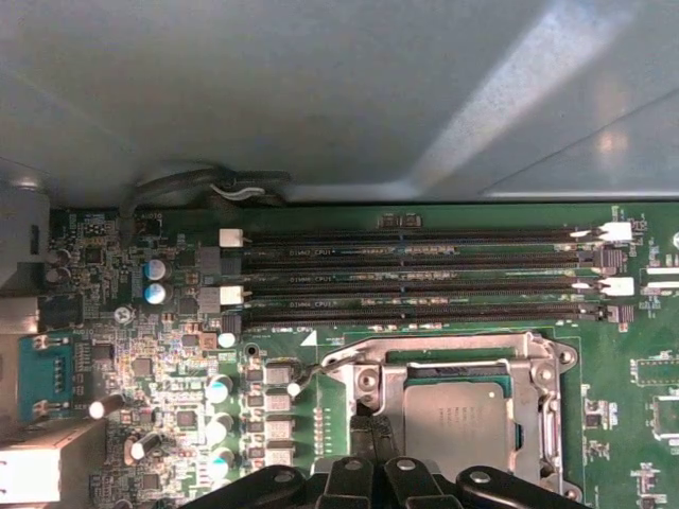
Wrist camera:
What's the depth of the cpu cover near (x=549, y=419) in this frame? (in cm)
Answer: 16.2 cm.
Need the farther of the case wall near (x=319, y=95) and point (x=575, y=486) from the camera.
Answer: point (x=575, y=486)
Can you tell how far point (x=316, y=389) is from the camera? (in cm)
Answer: It's about 16.6 cm away.
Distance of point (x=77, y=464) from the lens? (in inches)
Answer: Roughly 5.7 in.
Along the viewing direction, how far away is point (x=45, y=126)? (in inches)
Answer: Point (x=45, y=126) sits about 3.5 in away.
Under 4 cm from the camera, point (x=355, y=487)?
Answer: no
